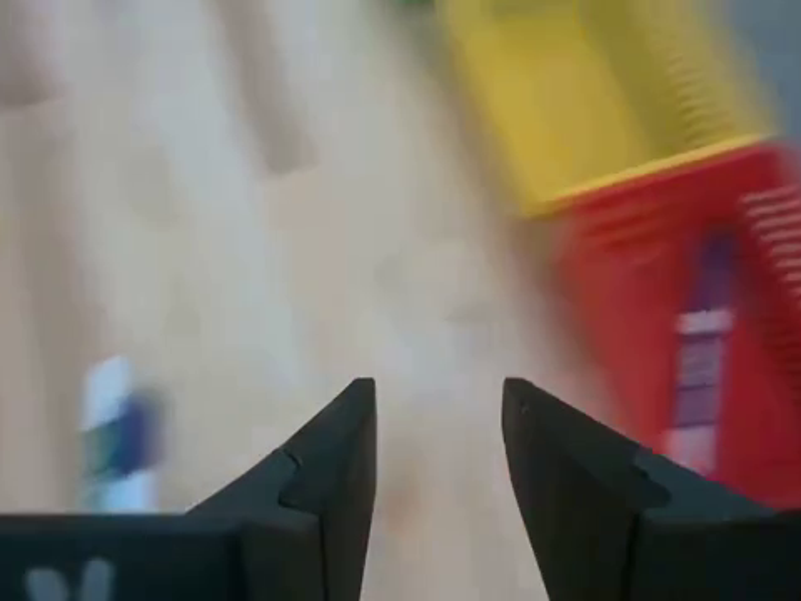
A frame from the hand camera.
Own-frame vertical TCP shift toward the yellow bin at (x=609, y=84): up
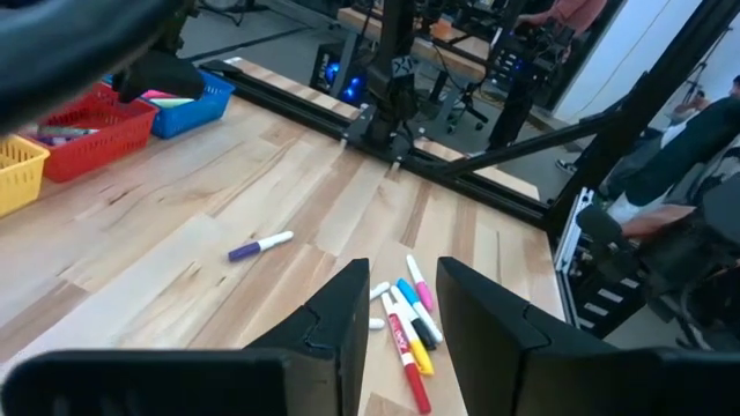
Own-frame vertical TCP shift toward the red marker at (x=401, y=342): down
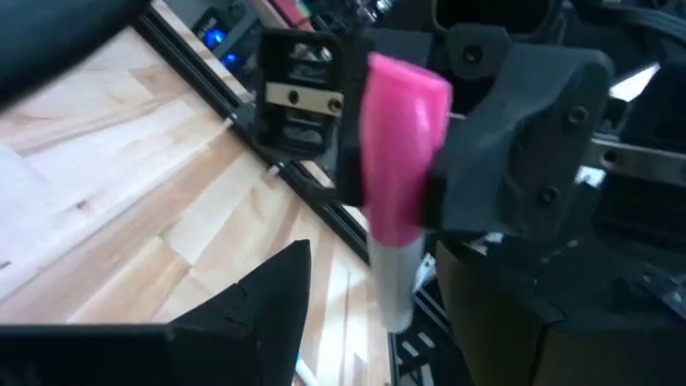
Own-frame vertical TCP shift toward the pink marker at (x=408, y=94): up
